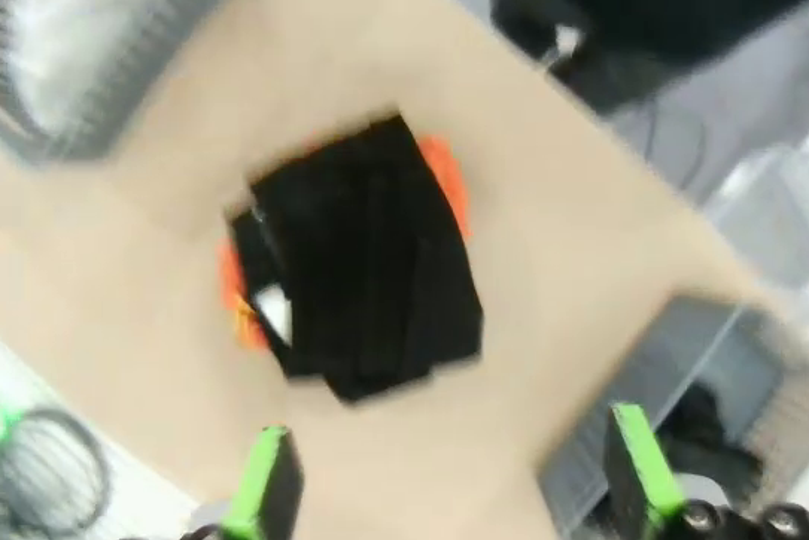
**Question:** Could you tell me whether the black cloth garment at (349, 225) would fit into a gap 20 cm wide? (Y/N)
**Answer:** Y

